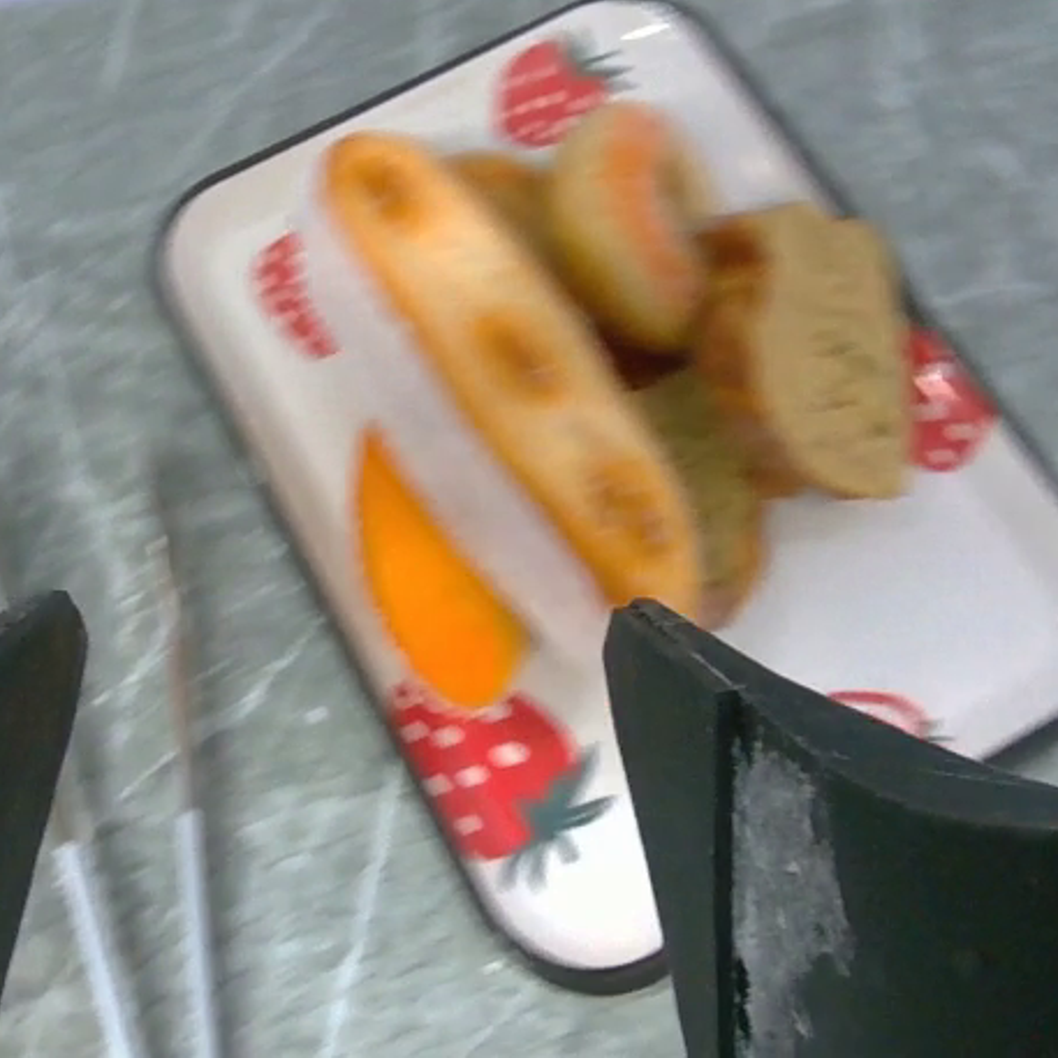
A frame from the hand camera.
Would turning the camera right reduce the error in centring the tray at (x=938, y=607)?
yes
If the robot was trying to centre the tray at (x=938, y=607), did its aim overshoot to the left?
yes
